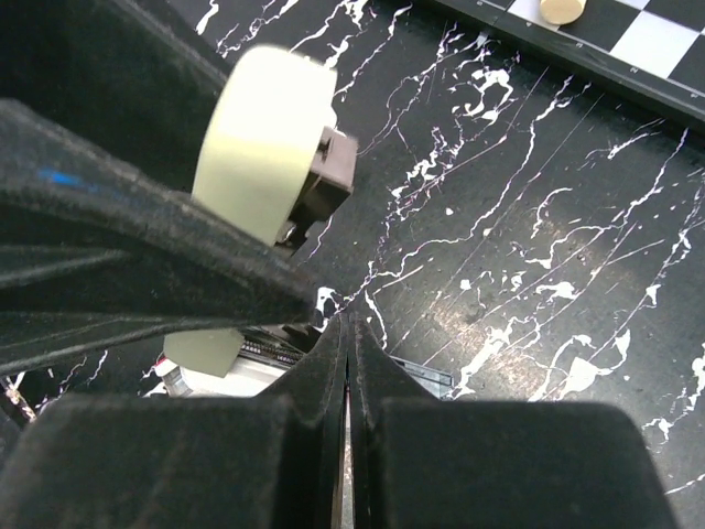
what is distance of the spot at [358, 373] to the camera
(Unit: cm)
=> 9.3 centimetres
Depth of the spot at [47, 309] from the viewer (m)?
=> 0.080 metres
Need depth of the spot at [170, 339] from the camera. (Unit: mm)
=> 121 millimetres
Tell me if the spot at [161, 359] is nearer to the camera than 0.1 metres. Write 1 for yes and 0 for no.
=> 0
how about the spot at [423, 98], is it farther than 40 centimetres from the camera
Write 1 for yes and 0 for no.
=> 0
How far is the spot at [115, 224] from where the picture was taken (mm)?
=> 60 millimetres
